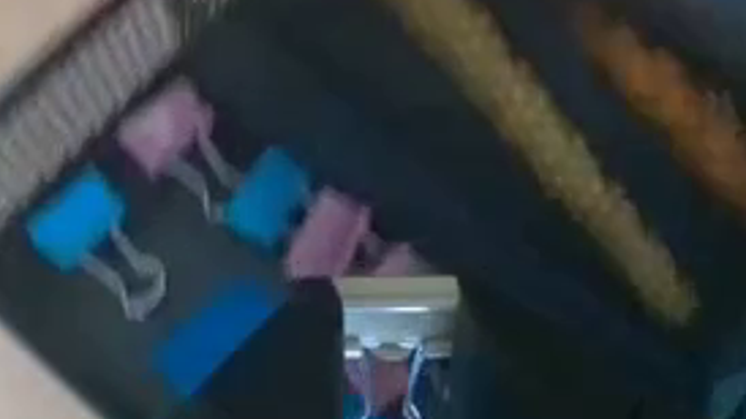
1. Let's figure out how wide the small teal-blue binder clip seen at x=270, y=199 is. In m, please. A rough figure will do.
Around 0.01 metres.
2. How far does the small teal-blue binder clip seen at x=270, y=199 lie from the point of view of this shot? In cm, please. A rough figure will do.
Around 15 centimetres.
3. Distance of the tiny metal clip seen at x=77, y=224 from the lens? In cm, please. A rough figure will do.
Around 15 centimetres.
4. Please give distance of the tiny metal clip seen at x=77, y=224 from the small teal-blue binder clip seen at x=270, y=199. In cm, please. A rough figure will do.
Around 3 centimetres.
